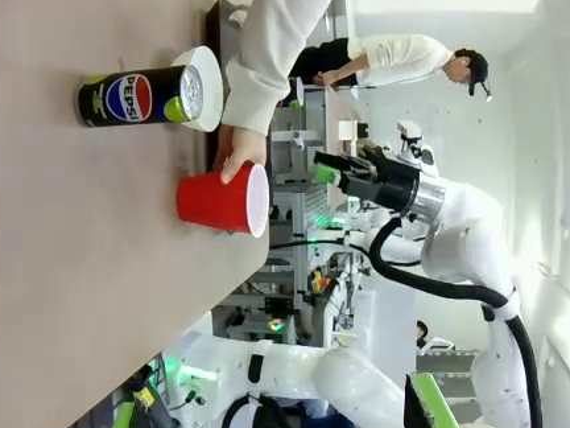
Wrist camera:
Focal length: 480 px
depth from camera for pixel [520, 218]
I need it in meters. Its depth is about 4.48 m.
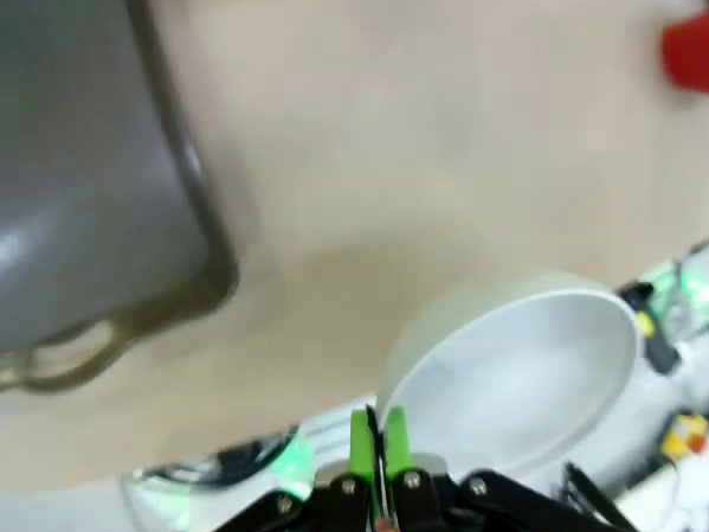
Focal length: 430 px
depth from camera for pixel [163, 231]
I need it in meters. Its depth is about 0.25 m.
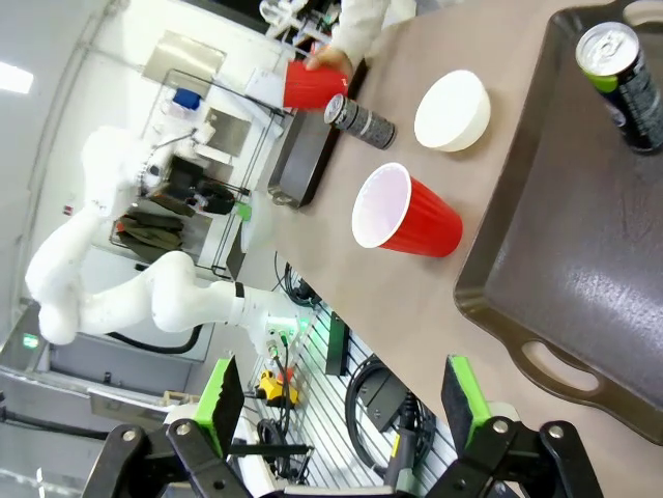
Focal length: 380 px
depth from camera for pixel [499, 33]
I need it in meters. Its depth is about 0.44 m.
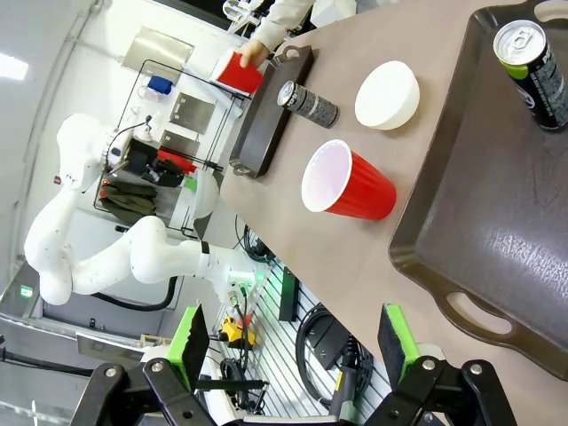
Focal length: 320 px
depth from camera for pixel [93, 99]
I need it in meters. Its depth is about 3.33 m.
